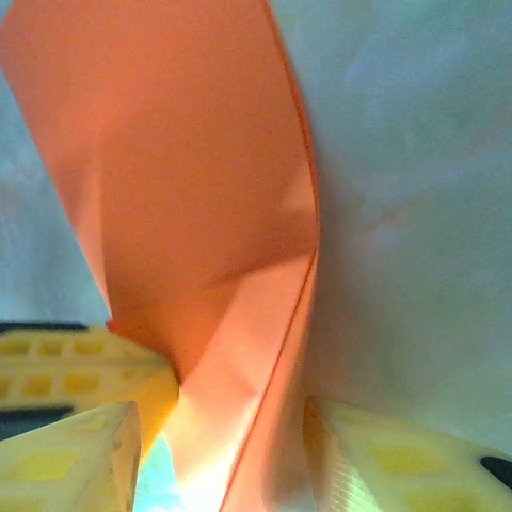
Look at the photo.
<question>What translation, sideways and vertical only, points the jaws at the orange paper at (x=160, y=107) (centimeters)?</question>
<answer>left: 1.6 / up: 6.2</answer>
<question>How far must the end effector move forward until its tips are level with the orange paper (centimeters)? Digits only.</question>
<answer>4.6</answer>
